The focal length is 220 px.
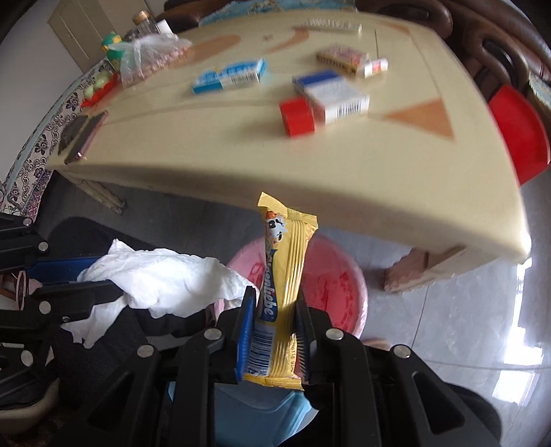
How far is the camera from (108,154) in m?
0.312

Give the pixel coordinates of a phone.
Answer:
[86,137]

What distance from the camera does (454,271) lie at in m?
0.265

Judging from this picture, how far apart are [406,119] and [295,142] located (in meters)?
0.145

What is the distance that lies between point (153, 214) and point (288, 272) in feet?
2.982

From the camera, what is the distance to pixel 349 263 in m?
0.351

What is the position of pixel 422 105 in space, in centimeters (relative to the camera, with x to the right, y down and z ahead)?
(20.1, -16.7, 22.3)

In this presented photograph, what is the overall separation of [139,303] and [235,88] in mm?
324

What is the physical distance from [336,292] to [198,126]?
0.422 meters

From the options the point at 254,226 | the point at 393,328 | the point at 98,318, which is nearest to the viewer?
the point at 98,318

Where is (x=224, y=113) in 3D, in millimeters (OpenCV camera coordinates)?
(-70, -152, 272)

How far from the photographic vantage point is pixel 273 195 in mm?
229

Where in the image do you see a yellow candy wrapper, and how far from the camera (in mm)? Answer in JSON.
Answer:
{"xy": [285, 253], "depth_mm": 112}

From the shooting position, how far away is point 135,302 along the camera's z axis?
0.313 ft

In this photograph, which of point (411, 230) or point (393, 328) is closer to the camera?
point (411, 230)

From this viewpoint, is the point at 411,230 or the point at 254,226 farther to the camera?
the point at 254,226

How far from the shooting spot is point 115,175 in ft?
1.062

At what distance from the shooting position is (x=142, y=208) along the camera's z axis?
2.880 ft

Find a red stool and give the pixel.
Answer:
(518, 134)

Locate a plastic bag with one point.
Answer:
(150, 54)

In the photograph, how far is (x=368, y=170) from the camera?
0.643ft
